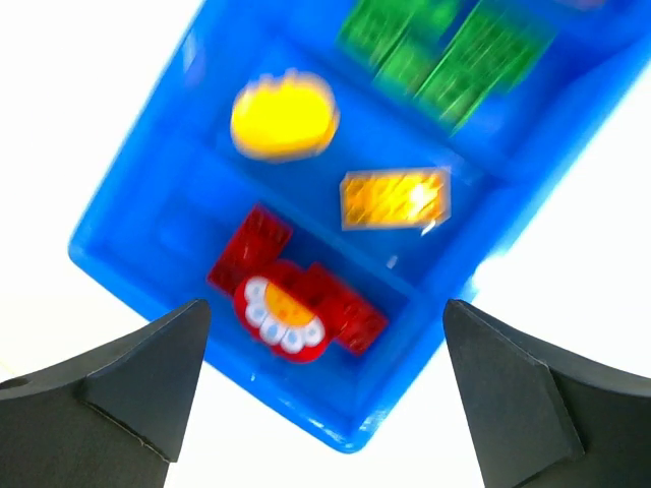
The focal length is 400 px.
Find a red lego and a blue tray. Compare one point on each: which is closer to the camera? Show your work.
Red lego: pixel (295, 309), depth ≈ 23.3 cm
Blue tray: pixel (177, 192), depth ≈ 28.0 cm
Comparison: 23.3 < 28.0
Answer: red lego
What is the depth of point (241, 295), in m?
0.241
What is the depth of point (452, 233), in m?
0.271
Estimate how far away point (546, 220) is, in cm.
27.3
